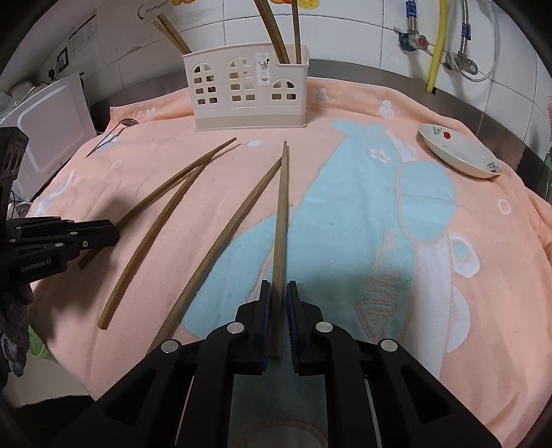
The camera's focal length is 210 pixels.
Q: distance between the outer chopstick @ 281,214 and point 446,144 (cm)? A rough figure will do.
That's roughly 39 centimeters.
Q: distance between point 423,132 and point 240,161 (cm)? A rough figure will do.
That's roughly 33 centimeters.
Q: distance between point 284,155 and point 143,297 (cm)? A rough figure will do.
That's roughly 20 centimeters.
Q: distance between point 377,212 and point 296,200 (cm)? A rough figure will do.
That's roughly 7 centimeters.
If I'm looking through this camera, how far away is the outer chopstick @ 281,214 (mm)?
172 millimeters.
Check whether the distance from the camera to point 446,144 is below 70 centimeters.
Yes.
